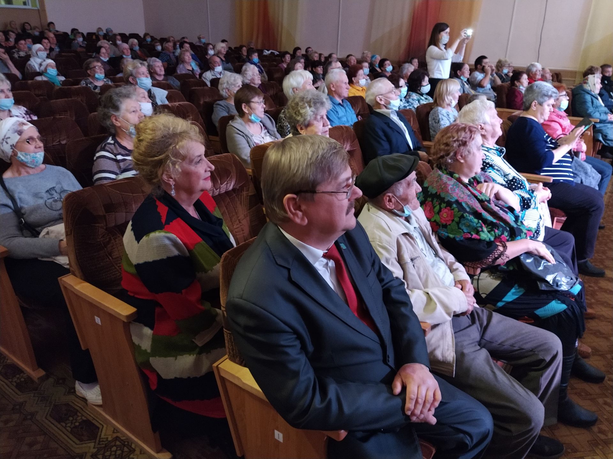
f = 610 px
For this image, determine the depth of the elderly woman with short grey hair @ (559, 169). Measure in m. About 3.656 meters
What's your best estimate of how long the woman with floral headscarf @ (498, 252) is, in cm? About 134.3 centimeters
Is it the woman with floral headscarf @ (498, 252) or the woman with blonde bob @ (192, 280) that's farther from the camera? The woman with floral headscarf
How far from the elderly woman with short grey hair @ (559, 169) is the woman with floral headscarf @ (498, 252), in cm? About 145.1 centimeters
